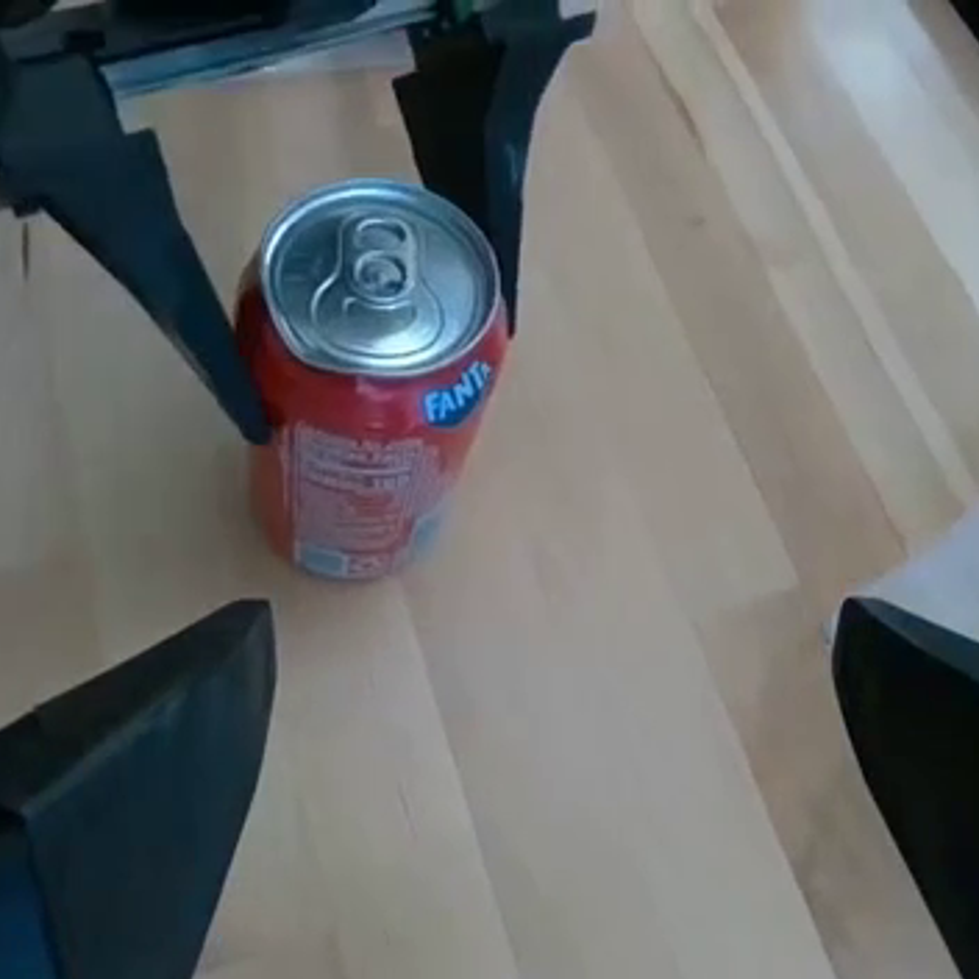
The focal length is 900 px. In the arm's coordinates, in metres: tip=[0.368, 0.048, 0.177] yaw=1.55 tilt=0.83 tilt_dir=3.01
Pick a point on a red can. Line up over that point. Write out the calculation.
Red can: pixel (368, 301)
Spot straight below the gripper: (444, 833)
Offset right in the image ≈ -0.030 m
Offset up in the image ≈ 0.097 m
Image right, in the arm's axes = (cos(yaw), sin(yaw)) = (cos(1.55), sin(1.55)) = (0.021, 1.000)
Image up, in the arm's axes = (-sin(yaw), cos(yaw)) = (-1.000, 0.021)
Move = offset right * image right + offset up * image up = -0.030 * (0.021, 1.000) + 0.097 * (-1.000, 0.021) = (-0.098, -0.028) m
New position = tip + move = (0.368, 0.048) + (-0.098, -0.028) = (0.270, 0.020) m
Distance to move = sqrt((-0.098)^2 + (-0.028)^2) = 0.102 m
Already lined up (within 0.02 m)? 0.102 >= 0.02, so no
